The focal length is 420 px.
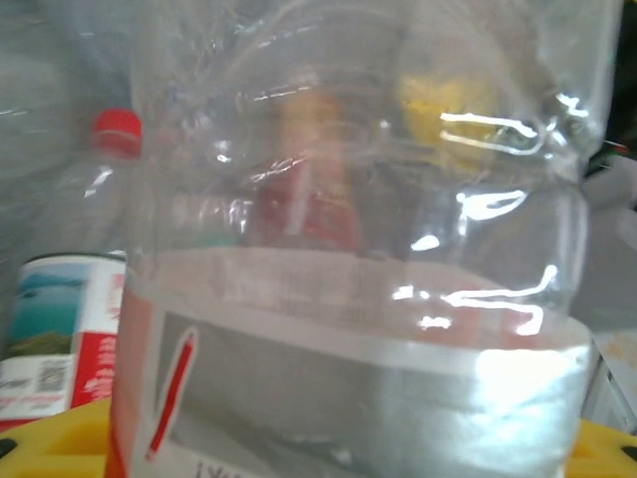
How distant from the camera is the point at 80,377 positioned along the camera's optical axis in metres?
0.18

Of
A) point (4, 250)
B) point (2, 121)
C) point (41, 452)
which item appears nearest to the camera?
point (41, 452)

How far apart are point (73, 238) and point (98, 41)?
0.13m

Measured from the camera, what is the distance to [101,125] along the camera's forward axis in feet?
0.82

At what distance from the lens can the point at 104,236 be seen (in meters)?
0.26

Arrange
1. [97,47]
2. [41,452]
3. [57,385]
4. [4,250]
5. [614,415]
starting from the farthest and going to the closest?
[614,415] → [97,47] → [4,250] → [57,385] → [41,452]

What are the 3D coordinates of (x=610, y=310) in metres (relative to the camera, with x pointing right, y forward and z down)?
(0.301, 0.439, 0.074)

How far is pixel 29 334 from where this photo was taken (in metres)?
0.18

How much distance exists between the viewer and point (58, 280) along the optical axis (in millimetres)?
188

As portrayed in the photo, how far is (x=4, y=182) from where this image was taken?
9.34 inches

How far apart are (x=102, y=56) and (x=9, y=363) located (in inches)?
7.76

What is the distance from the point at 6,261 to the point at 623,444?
0.27 meters

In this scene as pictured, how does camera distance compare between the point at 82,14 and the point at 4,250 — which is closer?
the point at 4,250

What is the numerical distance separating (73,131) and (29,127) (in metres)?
0.03

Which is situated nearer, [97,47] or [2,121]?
[2,121]

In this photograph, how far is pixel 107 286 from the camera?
0.19 metres

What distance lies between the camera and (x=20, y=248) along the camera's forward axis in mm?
231

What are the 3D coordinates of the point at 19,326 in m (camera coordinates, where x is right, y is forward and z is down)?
(-0.131, 0.181, 0.038)

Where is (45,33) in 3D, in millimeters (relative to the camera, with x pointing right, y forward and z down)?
(-187, 284, -141)

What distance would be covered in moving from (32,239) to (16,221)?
0.01m

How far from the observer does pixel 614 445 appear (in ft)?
0.21

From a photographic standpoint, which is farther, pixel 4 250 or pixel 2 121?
pixel 2 121
